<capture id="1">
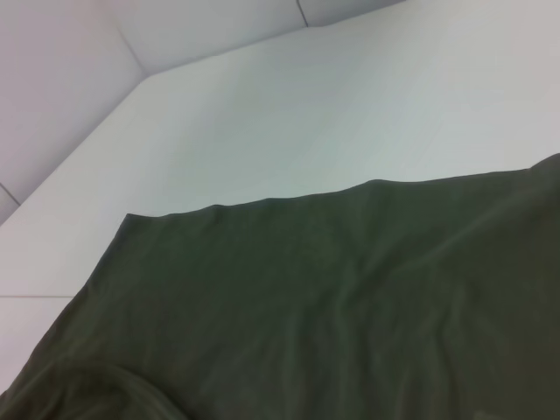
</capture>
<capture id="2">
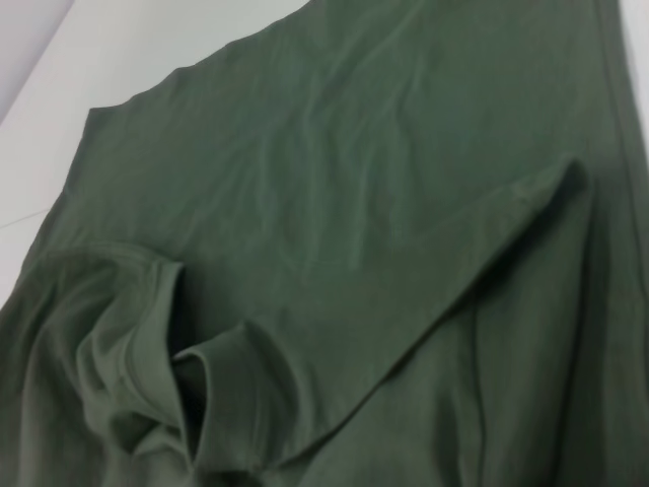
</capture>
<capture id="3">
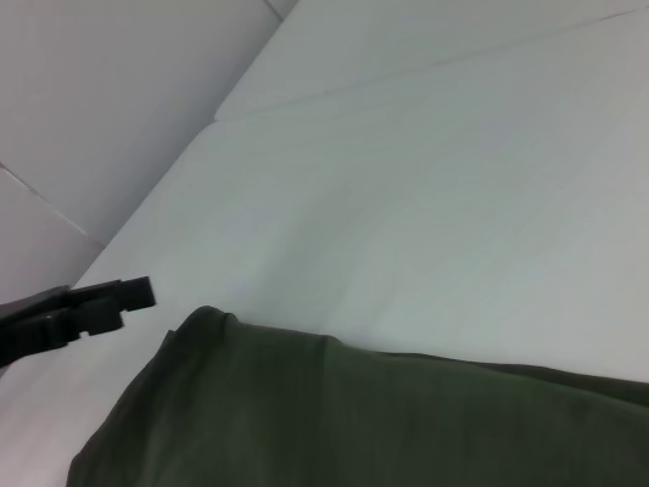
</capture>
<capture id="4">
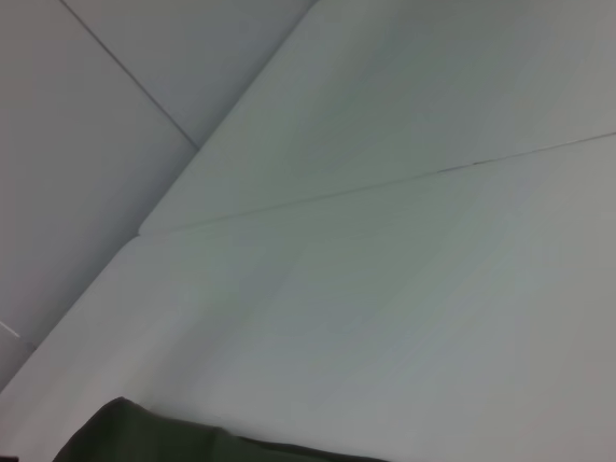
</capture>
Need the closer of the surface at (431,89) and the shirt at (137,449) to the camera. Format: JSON {"value": "shirt at (137,449)"}
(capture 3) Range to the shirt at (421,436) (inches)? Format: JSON {"value_in": 12.7}
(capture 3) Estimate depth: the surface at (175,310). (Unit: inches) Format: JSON {"value_in": 24.2}
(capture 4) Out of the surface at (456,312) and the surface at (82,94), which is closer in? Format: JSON {"value": "surface at (456,312)"}
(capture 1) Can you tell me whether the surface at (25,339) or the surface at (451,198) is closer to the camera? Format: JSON {"value": "surface at (451,198)"}
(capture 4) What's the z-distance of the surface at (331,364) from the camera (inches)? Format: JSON {"value_in": 17.3}
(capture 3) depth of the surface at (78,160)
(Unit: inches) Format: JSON {"value_in": 35.3}
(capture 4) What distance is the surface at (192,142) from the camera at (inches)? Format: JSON {"value_in": 42.0}
